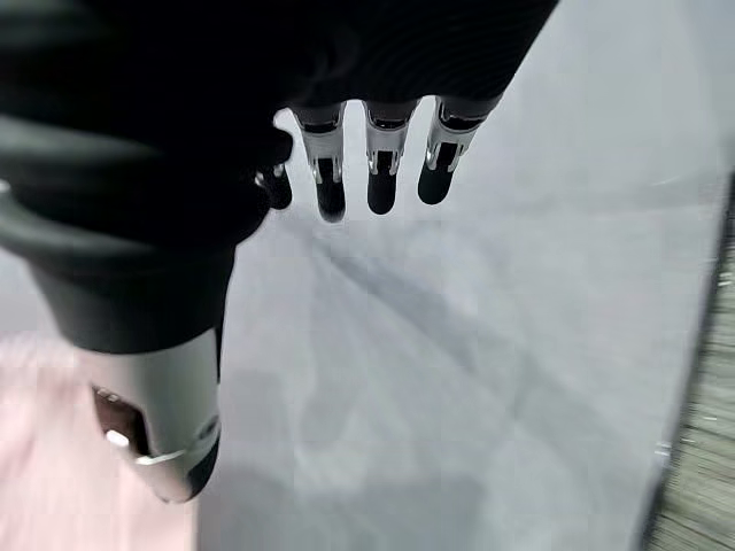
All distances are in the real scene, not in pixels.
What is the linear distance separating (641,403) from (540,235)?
277 mm

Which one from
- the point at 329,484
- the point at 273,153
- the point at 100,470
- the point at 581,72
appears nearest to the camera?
the point at 273,153

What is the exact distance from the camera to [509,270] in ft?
0.954

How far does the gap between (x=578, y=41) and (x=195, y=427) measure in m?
0.399

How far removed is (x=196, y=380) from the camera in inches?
3.05

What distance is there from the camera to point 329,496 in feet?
0.753

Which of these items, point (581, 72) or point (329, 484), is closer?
point (329, 484)

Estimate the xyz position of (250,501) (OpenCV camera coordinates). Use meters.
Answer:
(-0.055, 0.118, 0.205)

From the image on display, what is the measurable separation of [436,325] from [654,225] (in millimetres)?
316

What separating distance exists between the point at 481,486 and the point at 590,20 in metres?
0.407

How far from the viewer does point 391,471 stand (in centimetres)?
25.2

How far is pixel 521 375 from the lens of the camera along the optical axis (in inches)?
12.24

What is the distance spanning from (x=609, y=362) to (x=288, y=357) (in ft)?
1.151

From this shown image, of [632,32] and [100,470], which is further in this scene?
[632,32]

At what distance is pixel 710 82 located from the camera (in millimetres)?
424

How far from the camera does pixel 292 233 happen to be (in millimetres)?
202

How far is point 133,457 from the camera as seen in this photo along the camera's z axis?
79 mm

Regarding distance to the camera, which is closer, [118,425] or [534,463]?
[118,425]

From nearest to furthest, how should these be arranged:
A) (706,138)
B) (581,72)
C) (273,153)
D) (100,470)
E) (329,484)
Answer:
1. (273,153)
2. (100,470)
3. (329,484)
4. (581,72)
5. (706,138)

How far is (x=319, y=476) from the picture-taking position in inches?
8.84

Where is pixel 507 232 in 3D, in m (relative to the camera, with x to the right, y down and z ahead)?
(0.124, -0.047, 0.285)

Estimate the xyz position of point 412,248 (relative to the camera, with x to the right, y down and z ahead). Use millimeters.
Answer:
(43, -30, 243)

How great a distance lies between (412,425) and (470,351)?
0.072 metres
